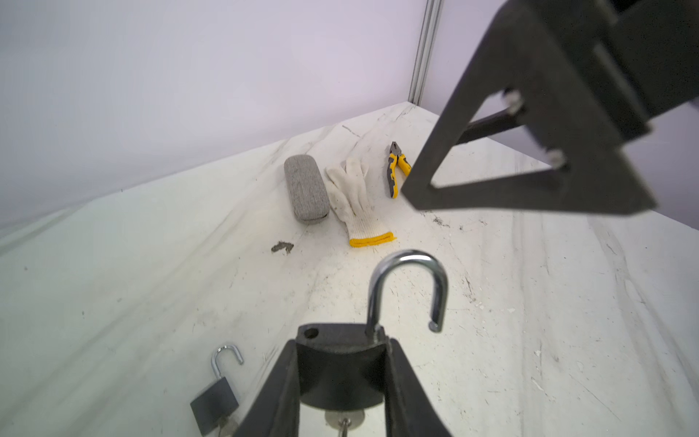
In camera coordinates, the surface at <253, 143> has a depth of 56.2 cm.
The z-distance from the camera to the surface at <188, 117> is 46.1 cm.
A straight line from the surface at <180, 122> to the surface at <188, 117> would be 1.8 cm long.
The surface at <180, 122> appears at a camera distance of 45.7 cm.
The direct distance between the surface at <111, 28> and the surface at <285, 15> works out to 27.3 cm.
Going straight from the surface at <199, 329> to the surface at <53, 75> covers 39.0 cm.
